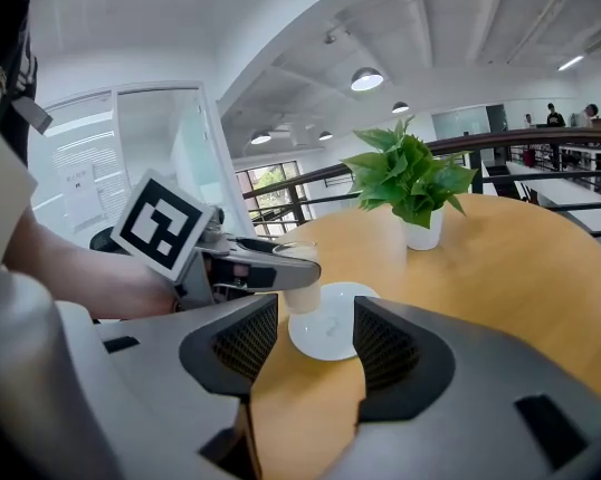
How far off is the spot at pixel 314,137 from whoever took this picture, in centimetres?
~557.0 cm
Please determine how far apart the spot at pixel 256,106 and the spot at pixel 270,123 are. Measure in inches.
~31.9 in
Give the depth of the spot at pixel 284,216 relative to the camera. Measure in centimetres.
~596.8 cm
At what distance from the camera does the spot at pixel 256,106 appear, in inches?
~150.2 in
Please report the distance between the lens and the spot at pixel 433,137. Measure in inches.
~156.2 in
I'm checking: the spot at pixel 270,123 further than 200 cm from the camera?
yes
